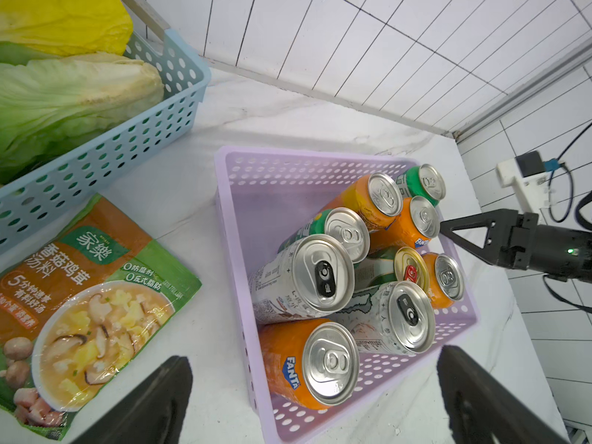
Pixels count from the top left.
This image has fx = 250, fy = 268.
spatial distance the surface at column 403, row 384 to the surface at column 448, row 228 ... 22.0 cm.
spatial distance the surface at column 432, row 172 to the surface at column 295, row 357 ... 30.1 cm.
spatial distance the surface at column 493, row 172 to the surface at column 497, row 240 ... 49.6 cm.
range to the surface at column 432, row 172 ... 35.1 cm.
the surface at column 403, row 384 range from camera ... 35.6 cm.
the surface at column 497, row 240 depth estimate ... 28.0 cm.
